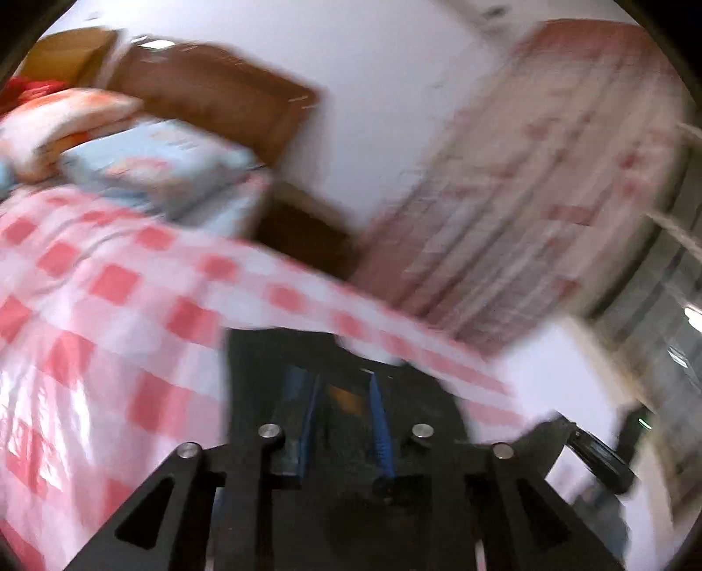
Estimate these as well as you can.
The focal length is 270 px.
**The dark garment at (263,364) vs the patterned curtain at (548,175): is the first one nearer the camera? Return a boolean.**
True

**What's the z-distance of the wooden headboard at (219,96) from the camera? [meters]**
About 1.084 m

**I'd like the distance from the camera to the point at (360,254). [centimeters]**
About 168.8 cm

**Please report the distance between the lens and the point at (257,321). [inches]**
About 12.8 in

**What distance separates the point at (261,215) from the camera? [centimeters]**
About 134.2 cm

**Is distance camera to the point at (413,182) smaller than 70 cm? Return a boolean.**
False

